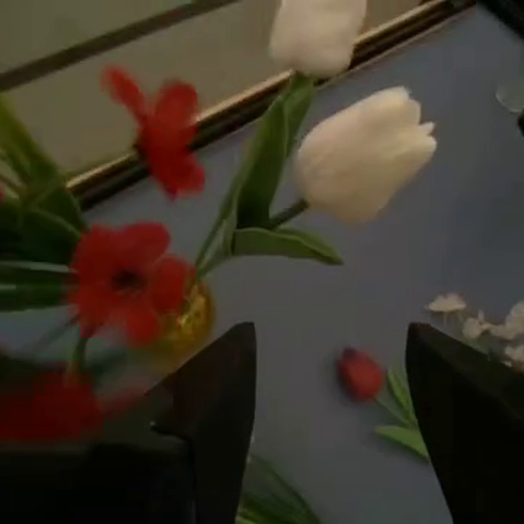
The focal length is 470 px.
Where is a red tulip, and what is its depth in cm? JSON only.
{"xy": [358, 370], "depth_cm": 41.4}
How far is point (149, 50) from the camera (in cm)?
162.8
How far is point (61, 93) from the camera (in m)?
1.476
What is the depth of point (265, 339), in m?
0.434
